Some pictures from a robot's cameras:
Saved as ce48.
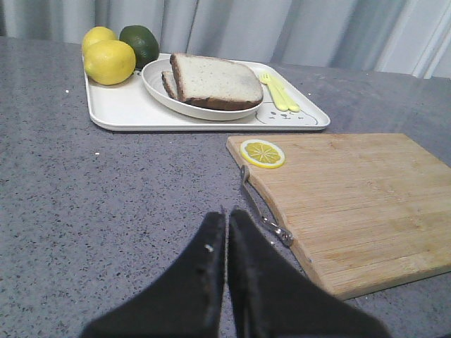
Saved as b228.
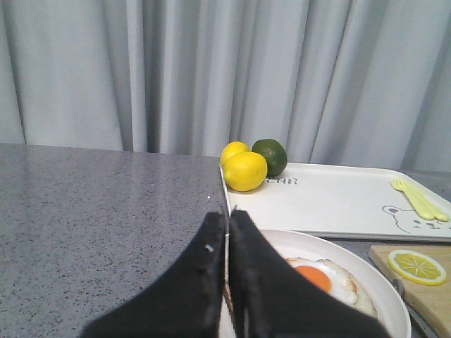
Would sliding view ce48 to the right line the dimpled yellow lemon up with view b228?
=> yes
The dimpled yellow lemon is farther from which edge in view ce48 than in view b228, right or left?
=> right
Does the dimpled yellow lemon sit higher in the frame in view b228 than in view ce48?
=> no
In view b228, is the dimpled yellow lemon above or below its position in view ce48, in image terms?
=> below
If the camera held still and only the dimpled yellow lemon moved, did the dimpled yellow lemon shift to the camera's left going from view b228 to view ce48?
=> yes
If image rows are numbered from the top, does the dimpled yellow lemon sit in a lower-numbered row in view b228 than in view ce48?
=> no
